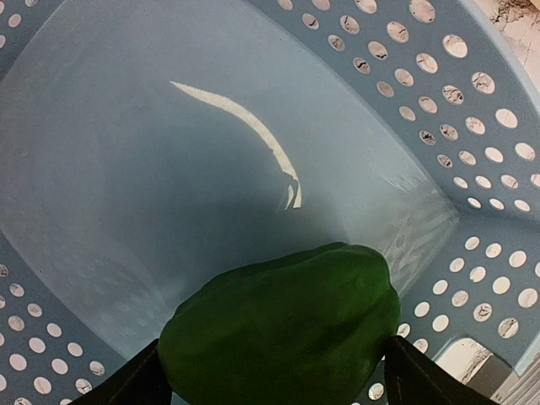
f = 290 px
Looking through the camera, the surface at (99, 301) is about 13 cm away.
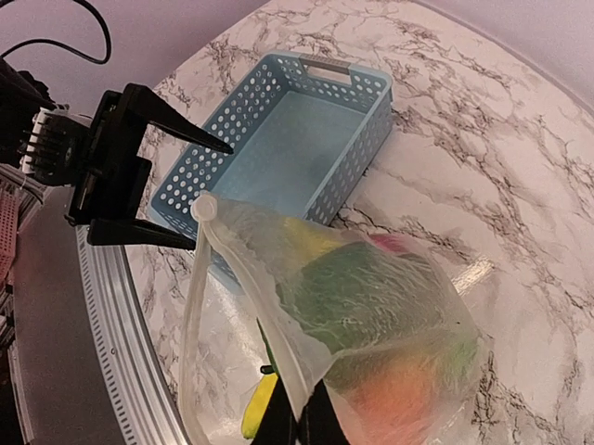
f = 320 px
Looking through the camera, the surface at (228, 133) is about 45 cm away.
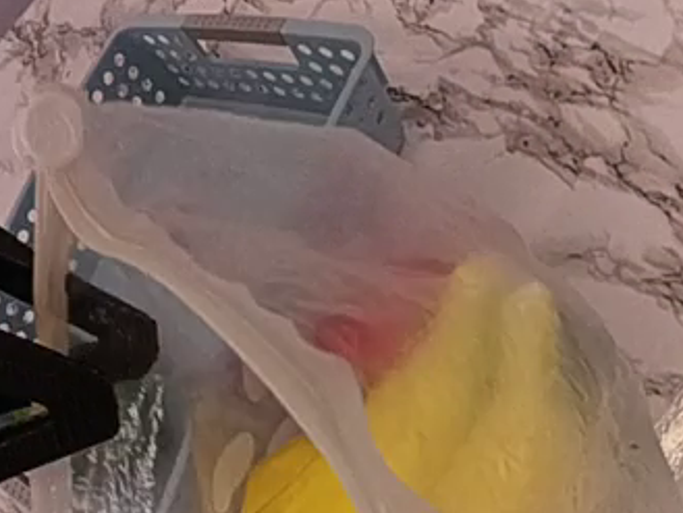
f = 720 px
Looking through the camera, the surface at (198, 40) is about 44 cm away.
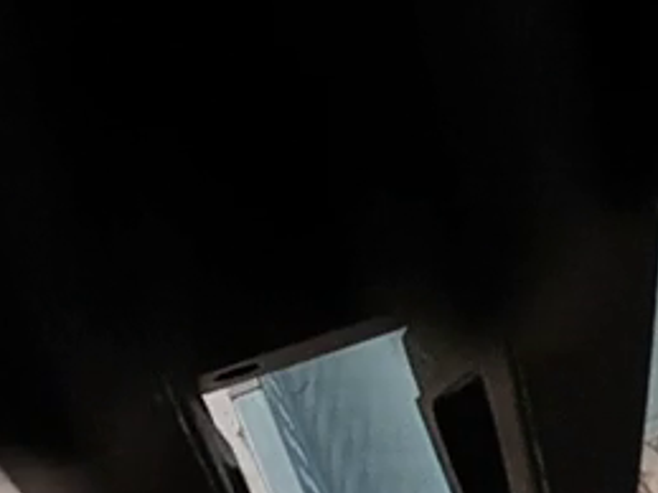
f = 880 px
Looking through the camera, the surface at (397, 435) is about 36 cm away.
